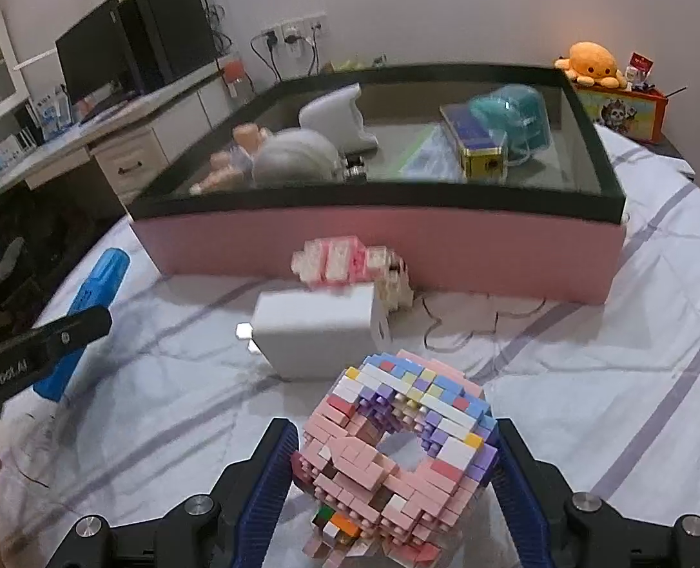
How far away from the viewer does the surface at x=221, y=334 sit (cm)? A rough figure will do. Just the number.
20
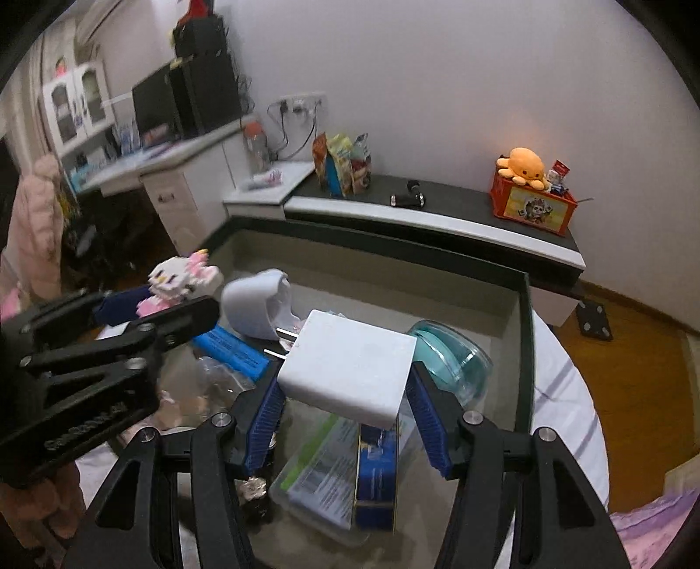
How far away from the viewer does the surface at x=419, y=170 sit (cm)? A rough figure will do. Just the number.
103
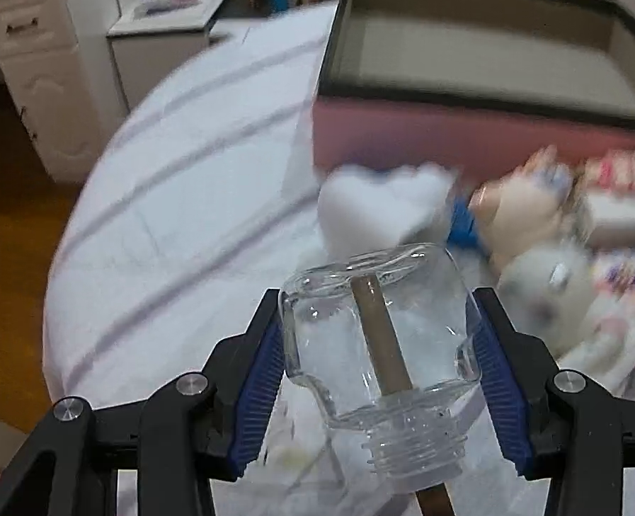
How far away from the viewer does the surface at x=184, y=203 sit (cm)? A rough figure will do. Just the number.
22
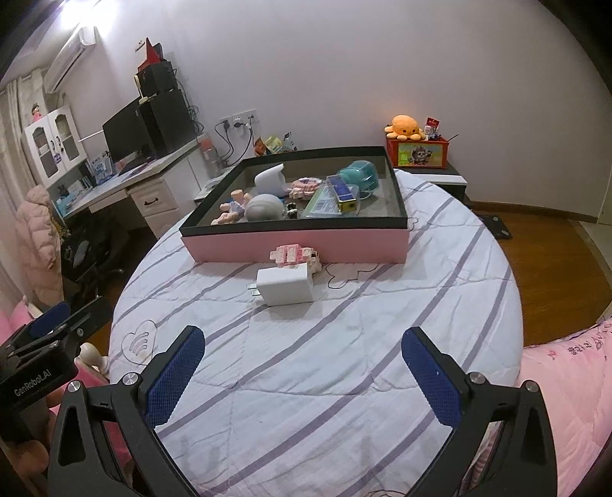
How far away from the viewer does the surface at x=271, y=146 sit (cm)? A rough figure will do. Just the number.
111
